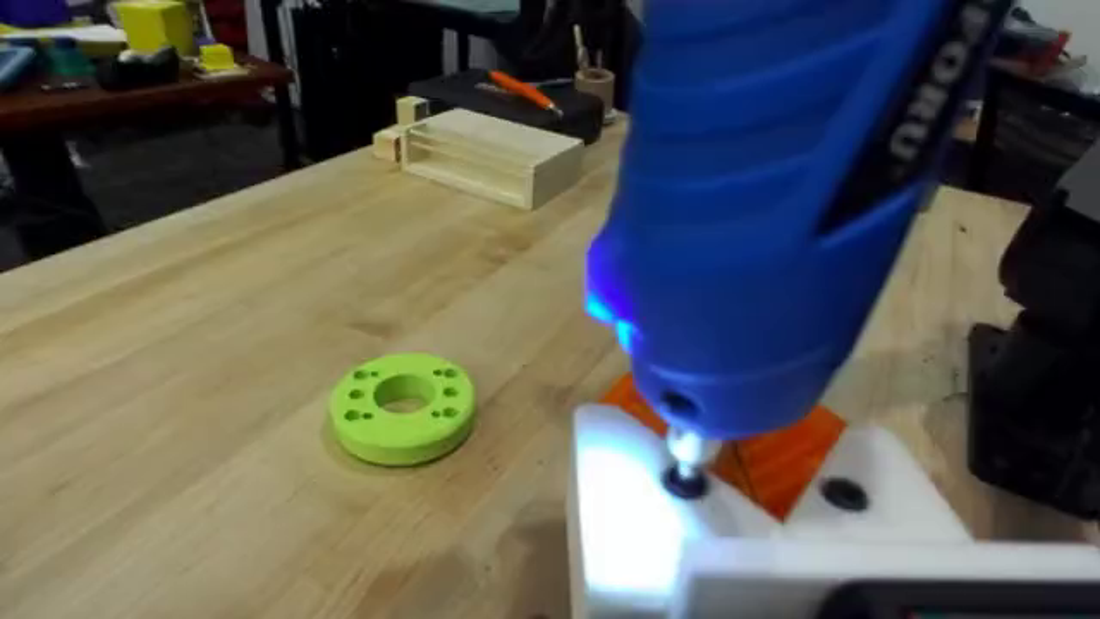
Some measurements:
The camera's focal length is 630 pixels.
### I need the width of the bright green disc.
8.6cm

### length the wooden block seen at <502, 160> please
21.2cm

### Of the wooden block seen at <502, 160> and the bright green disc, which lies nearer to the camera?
the bright green disc

